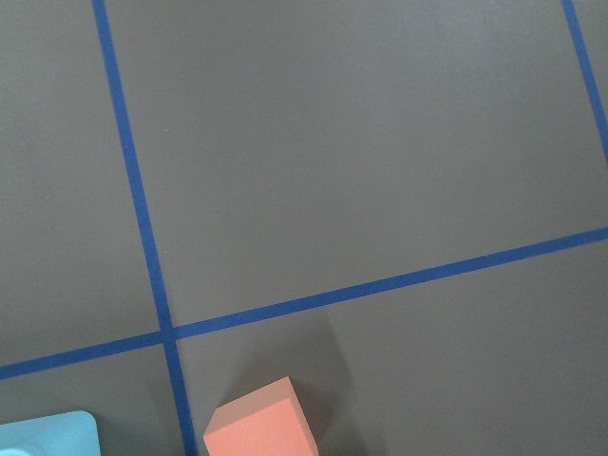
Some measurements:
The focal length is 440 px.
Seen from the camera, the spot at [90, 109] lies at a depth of 35.9 cm.
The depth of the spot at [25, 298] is 34.5 cm.
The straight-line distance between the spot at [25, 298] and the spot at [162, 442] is 15.6 cm.
